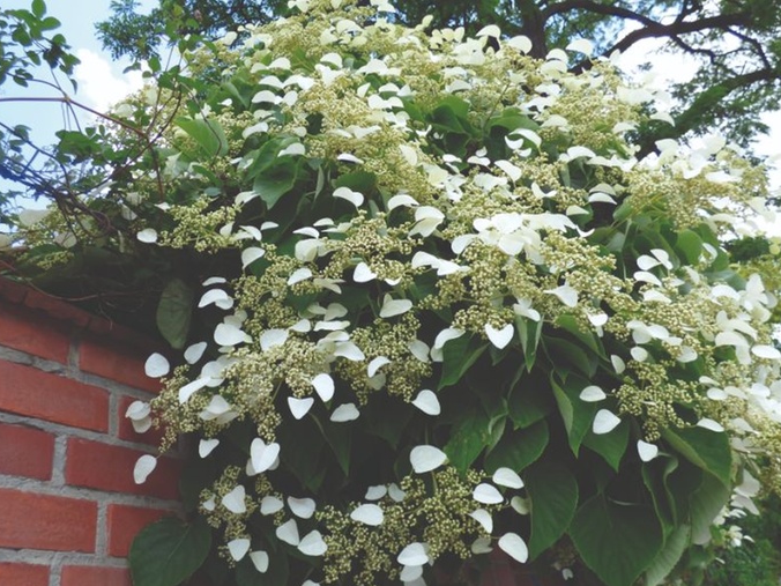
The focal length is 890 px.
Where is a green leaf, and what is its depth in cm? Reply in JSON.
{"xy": [616, 540], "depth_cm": 87.1}
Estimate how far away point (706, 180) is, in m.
1.083
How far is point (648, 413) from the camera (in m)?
0.868
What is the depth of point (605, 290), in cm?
90.8
